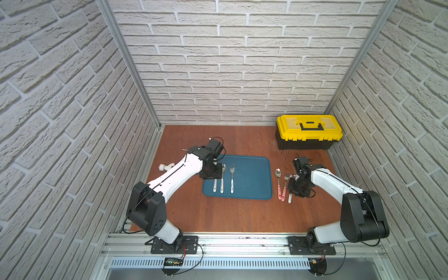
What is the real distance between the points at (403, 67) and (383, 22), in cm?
24.8
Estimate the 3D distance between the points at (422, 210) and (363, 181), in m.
0.26
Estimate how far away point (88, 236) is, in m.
0.67
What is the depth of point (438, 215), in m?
0.55
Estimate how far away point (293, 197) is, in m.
0.90
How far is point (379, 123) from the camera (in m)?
0.76
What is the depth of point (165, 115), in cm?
120.1
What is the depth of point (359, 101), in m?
0.88
